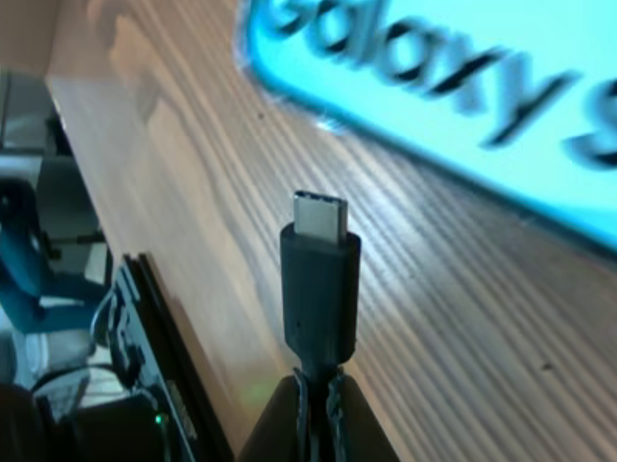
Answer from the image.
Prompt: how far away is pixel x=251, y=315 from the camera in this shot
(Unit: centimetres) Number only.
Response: 31.0

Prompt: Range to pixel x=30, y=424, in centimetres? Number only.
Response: 28.5

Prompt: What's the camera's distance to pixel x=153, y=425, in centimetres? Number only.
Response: 32.6

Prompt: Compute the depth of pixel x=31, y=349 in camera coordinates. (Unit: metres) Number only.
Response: 2.468

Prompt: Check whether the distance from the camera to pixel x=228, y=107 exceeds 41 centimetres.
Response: No

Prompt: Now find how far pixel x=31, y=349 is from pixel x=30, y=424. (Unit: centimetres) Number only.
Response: 252.8

